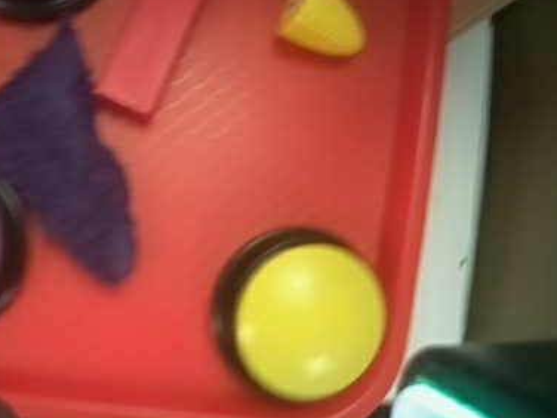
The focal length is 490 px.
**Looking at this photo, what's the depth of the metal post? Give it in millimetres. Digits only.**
not in the image

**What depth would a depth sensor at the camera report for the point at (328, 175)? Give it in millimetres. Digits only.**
284

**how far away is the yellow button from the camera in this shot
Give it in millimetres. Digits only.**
236

